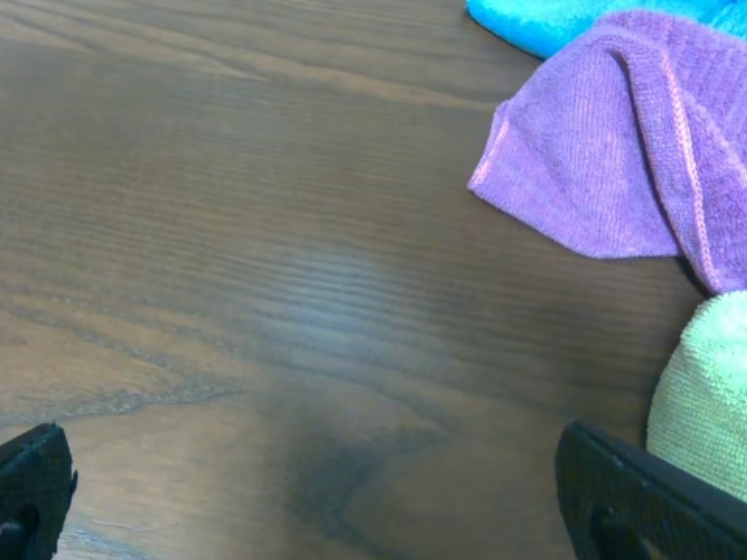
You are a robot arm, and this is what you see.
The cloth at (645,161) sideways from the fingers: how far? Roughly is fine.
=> 14 cm right
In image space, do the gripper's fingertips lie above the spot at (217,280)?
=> no
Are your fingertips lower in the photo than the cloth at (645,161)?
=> yes
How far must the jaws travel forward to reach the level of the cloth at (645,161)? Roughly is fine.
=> 14 cm
